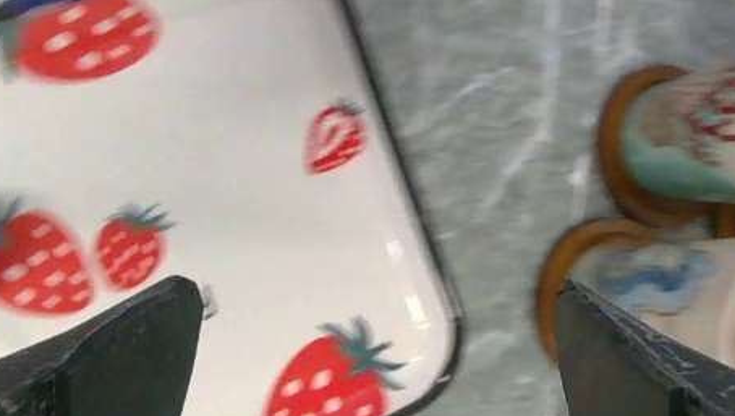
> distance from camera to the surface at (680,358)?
Around 0.097 metres
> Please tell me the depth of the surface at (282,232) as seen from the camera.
Around 0.381 metres
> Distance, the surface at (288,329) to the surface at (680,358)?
Around 0.302 metres
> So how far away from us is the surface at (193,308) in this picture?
Around 0.147 metres
